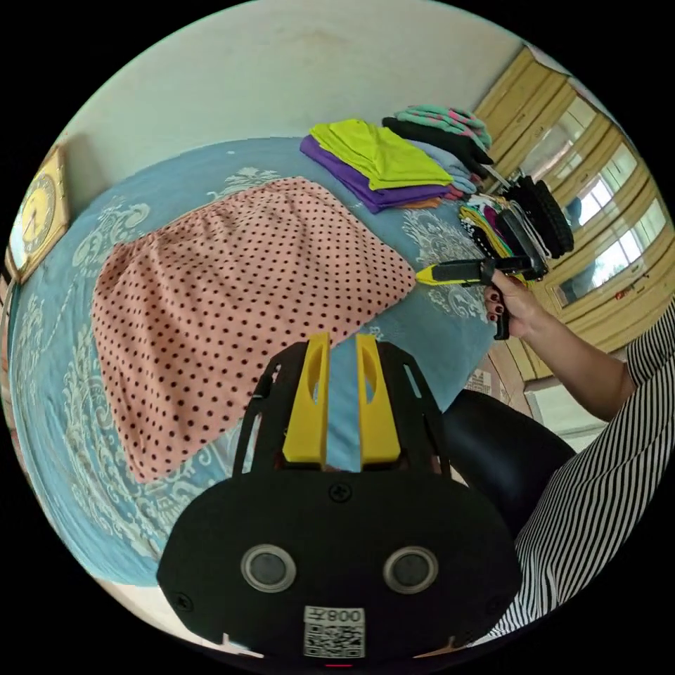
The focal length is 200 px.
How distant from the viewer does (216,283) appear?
23.2 cm

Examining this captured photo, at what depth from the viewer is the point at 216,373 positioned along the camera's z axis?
19.7 cm

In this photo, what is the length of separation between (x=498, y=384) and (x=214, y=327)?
166.6 cm

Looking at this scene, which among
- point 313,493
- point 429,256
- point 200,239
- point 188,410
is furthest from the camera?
point 429,256

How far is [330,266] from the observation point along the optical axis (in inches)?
11.89

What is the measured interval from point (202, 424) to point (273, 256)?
0.813 ft

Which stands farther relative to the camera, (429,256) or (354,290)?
(429,256)

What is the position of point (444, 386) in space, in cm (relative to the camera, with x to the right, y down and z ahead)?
(16.9, 7.0, 29.1)

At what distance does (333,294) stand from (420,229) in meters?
0.367

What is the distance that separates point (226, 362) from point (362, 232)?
0.335 m

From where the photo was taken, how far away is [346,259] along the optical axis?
0.311m

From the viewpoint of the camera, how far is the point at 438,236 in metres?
0.471

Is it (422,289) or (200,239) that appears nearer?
(200,239)

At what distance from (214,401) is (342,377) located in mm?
159

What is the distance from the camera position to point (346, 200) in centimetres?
40.8

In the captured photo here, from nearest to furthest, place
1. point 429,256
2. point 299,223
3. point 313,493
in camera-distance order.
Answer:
point 313,493
point 299,223
point 429,256

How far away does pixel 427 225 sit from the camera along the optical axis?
47.7cm

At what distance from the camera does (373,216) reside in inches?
16.18

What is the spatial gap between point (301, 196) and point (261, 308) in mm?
258

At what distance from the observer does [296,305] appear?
0.254m

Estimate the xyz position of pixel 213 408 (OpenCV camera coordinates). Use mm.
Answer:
(-140, 72, 185)

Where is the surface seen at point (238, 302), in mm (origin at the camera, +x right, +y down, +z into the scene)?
(-131, -52, 230)

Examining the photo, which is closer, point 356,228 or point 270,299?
point 270,299
